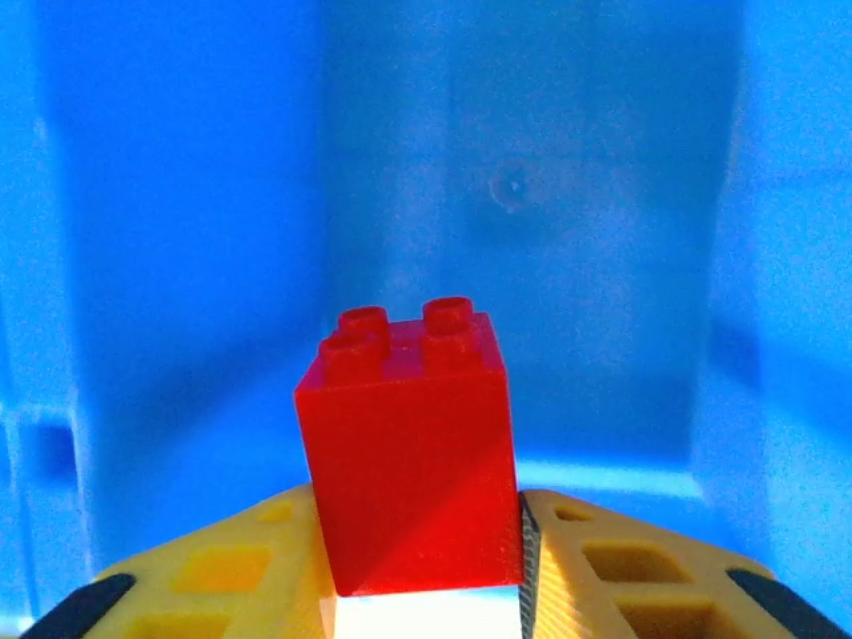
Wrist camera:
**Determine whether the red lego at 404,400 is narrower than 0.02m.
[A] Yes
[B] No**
B

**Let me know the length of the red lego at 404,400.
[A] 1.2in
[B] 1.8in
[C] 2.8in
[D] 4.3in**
B

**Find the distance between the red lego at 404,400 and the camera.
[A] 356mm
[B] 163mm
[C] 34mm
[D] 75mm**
D

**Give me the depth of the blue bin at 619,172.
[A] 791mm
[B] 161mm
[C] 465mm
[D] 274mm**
B

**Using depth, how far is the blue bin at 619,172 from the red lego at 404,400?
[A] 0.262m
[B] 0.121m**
B

